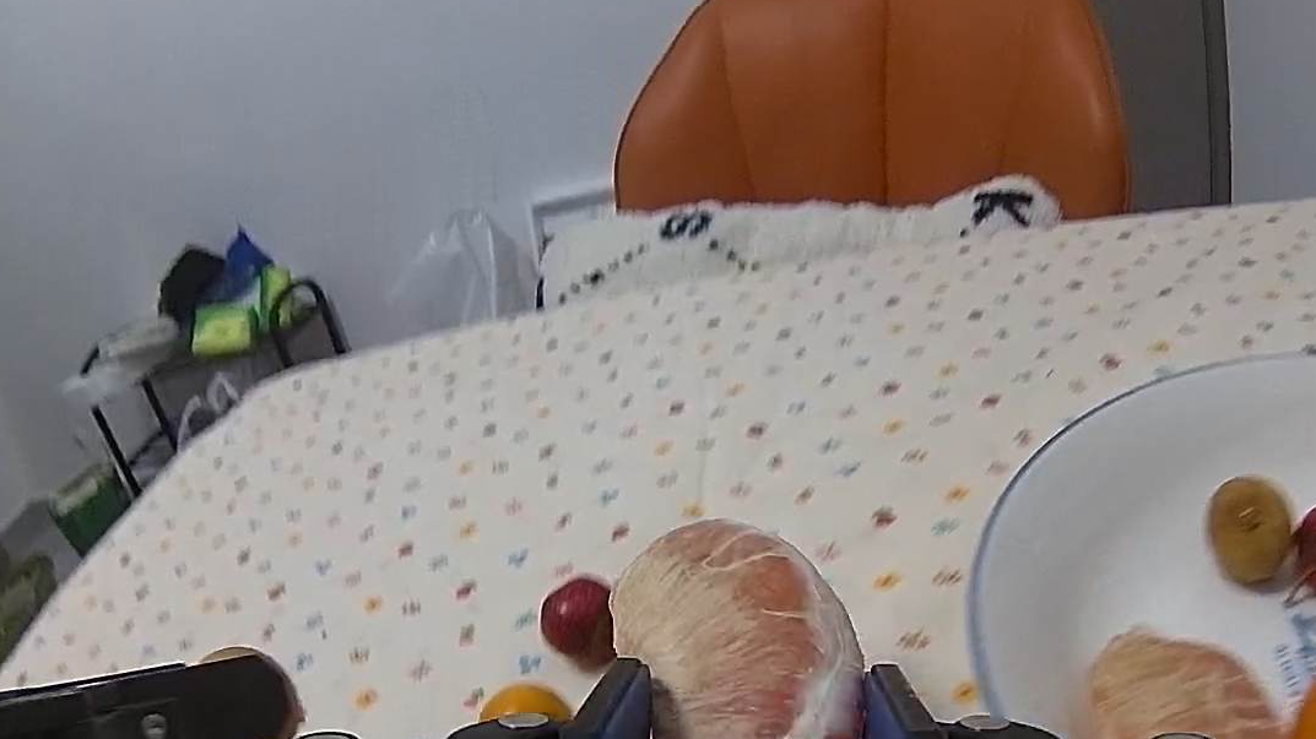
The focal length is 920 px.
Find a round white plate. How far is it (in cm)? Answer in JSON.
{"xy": [1126, 450], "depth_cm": 23.8}
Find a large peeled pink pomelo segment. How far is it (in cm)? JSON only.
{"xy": [749, 712], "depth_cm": 13.0}
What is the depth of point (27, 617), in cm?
173.3
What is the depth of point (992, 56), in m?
0.683
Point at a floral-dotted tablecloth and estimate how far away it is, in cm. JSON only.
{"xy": [856, 341], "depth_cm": 40.3}
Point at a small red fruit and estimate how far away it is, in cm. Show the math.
Location: (574, 614)
Opposite edges: (574, 576), (578, 667)
Apparent size = √((578 − 574)² + (667 − 576)²) = 91 px
Real size ≈ 2.6 cm
Depth = focal length × real size / apparent size = 920 × 2.6 / 91 = 26.3 cm
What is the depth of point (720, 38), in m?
0.799
